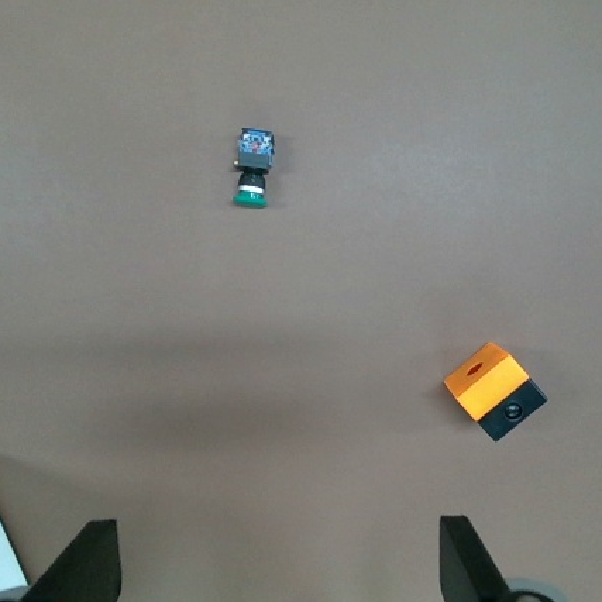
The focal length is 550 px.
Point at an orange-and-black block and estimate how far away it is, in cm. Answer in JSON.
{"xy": [492, 388], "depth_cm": 56.3}
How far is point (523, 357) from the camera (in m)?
0.632
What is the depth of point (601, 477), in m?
0.652
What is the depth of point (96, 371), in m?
0.656
